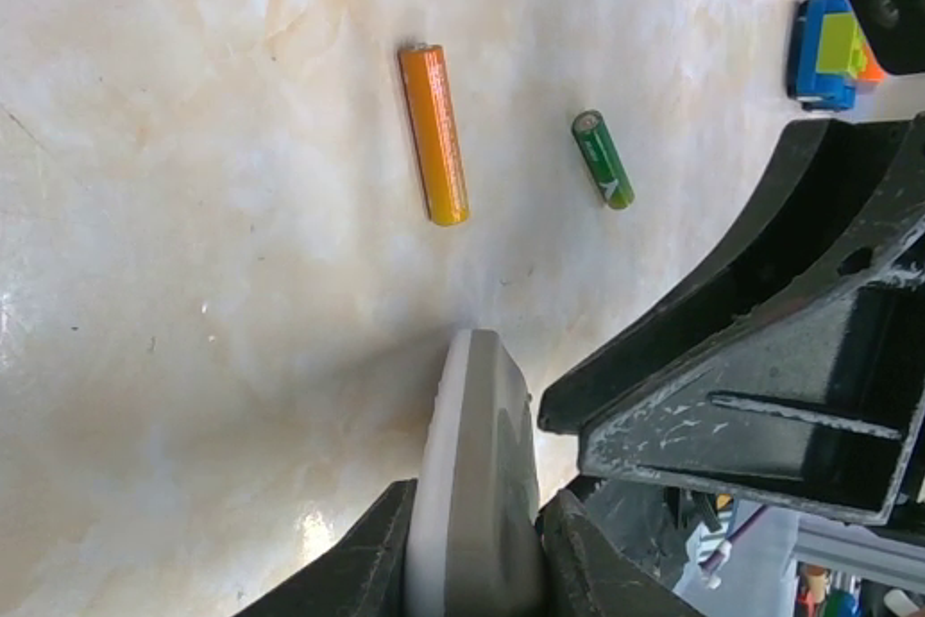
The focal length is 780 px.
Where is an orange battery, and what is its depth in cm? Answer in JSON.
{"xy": [424, 81], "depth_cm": 18.4}
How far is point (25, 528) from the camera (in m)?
0.129
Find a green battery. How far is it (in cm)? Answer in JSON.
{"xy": [589, 129], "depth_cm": 26.0}
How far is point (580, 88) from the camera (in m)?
0.262
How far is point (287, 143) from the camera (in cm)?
16.1
